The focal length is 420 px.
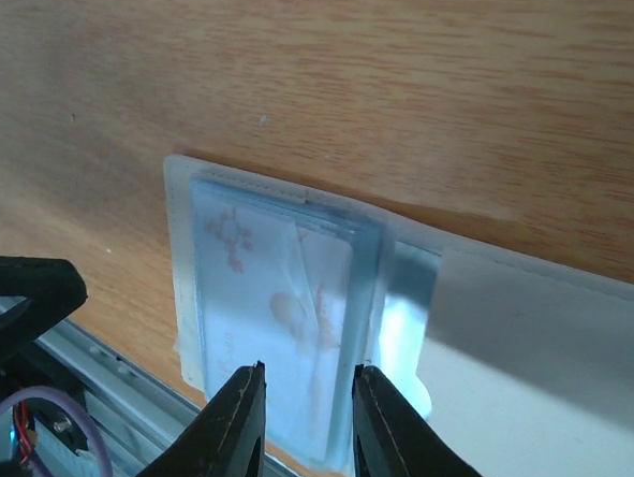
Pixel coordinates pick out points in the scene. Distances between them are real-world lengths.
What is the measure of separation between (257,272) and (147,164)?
6.8cm

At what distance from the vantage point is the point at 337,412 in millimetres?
133

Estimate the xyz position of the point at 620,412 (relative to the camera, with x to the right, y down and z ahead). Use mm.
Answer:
(63, 36, 89)

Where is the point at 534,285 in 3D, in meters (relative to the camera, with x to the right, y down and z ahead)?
(0.047, 0.010, 0.092)

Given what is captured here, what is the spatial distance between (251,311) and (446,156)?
0.250ft

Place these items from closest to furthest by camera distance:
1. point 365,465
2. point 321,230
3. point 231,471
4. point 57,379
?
point 231,471, point 365,465, point 321,230, point 57,379

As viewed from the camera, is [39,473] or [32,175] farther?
[39,473]

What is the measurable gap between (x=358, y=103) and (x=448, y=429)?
0.09m

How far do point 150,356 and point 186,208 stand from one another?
0.10 metres

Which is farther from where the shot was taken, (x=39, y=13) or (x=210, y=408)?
(x=39, y=13)

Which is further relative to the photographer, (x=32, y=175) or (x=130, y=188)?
(x=32, y=175)

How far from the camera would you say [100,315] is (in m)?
0.23

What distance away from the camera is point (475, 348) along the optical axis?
10.2cm

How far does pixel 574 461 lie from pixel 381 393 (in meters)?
0.06

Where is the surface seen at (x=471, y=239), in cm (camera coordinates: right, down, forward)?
(3.7, 0.0, 10.2)

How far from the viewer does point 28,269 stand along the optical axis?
124 mm

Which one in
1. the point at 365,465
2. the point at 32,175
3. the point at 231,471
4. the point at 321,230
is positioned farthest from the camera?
the point at 32,175

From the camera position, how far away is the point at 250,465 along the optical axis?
8.4 centimetres

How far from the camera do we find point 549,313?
0.09 m

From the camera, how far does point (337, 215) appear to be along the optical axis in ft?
0.37

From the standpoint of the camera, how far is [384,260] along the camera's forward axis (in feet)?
0.36

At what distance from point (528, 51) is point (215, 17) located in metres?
0.09

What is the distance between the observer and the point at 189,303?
0.551 ft
